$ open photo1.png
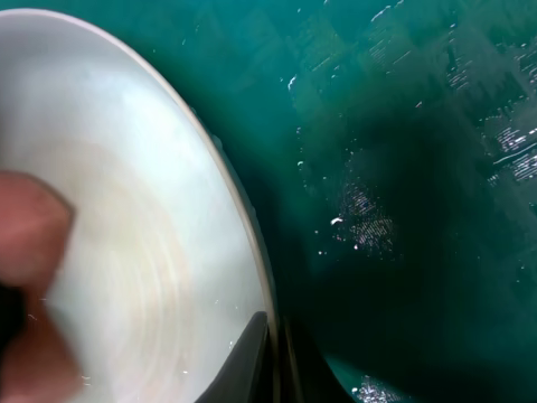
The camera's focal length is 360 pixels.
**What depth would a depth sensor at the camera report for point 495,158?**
approximately 0.080 metres

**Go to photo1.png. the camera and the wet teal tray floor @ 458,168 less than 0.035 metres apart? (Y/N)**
N

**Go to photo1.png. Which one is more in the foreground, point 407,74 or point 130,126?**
point 407,74

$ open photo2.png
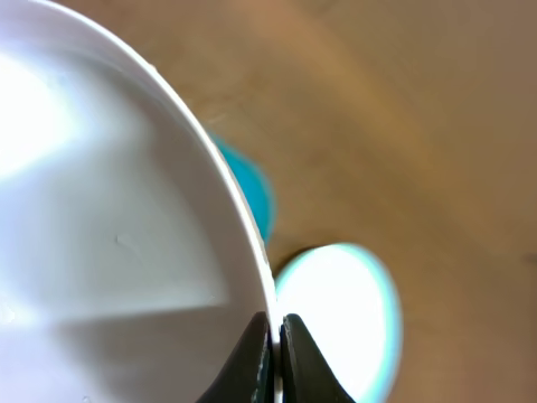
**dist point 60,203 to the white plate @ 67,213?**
approximately 0.005 metres

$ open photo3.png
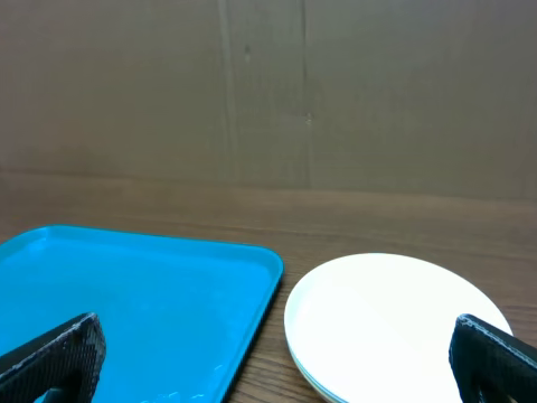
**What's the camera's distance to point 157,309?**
approximately 0.388 metres

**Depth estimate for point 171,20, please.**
approximately 0.629 metres

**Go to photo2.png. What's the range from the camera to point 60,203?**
approximately 0.140 metres

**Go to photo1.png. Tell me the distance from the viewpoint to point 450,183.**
approximately 0.084 metres

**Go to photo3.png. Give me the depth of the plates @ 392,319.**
approximately 0.336 metres

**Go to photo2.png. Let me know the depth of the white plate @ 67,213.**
approximately 0.140 metres

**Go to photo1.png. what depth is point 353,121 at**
approximately 0.091 metres

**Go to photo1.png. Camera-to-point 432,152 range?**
approximately 0.085 metres

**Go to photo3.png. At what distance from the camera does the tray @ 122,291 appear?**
approximately 0.422 metres

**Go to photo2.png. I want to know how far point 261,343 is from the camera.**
approximately 0.074 metres

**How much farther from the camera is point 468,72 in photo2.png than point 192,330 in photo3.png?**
0.096 metres

